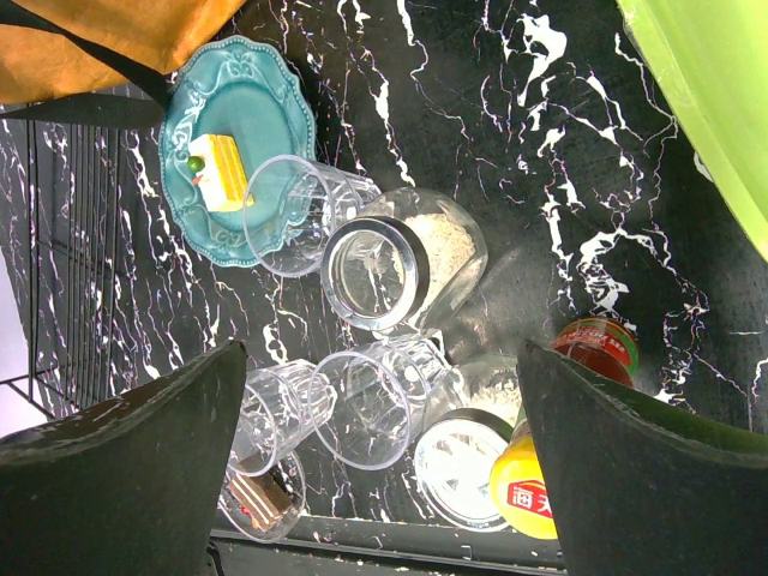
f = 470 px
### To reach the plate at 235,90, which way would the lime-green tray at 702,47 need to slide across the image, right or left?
Left

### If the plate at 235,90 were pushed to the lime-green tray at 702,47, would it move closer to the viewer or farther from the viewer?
Closer

